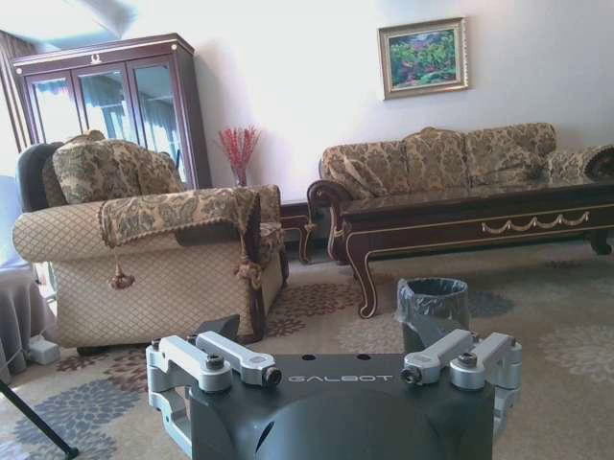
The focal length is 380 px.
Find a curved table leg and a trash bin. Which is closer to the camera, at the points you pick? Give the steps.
Curved table leg: at (600, 244), depth ≈ 233.8 cm
Trash bin: at (432, 304), depth ≈ 116.8 cm
Comparison: 116.8 < 233.8
Answer: trash bin
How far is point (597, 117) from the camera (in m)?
3.50
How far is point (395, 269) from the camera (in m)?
2.59
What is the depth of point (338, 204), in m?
2.85
